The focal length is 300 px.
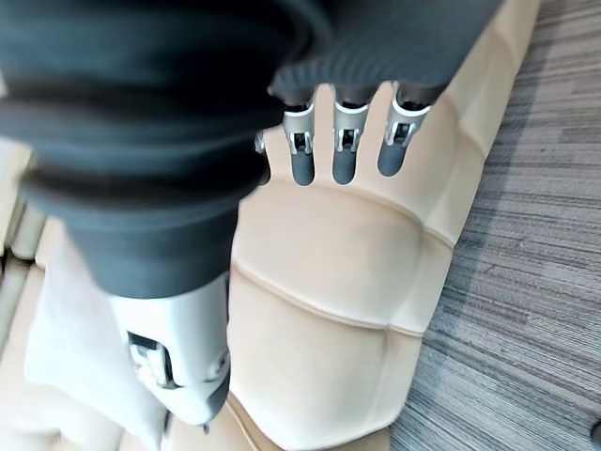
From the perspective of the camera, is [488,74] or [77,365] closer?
[488,74]

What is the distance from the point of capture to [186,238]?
61 mm

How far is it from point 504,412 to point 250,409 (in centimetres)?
46.5

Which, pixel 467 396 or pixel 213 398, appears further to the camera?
pixel 467 396

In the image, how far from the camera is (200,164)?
5.5 centimetres

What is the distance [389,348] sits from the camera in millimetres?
483

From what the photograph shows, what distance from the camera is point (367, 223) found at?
43.0cm

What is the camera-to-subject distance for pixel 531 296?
553 mm

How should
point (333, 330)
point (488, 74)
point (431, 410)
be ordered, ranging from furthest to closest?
1. point (431, 410)
2. point (488, 74)
3. point (333, 330)

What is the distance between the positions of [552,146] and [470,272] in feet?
0.97

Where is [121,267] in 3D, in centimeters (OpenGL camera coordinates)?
(-3.4, -0.6, -6.0)

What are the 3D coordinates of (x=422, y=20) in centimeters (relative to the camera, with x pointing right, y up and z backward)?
(2.7, 4.4, -6.0)

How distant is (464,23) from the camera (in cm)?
6.2

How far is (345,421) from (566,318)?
1.402 ft

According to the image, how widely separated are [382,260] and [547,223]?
37.9cm

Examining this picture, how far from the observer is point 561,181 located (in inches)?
22.19

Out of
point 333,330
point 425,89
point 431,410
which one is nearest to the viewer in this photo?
point 425,89

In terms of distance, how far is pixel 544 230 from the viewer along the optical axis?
56.4 centimetres

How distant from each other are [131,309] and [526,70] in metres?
0.90

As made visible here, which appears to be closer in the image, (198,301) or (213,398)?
(198,301)

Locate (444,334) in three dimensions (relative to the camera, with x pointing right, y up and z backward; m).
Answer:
(0.339, -0.205, -0.641)

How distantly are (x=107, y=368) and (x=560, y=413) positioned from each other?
84.3 cm

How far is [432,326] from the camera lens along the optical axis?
0.67 meters
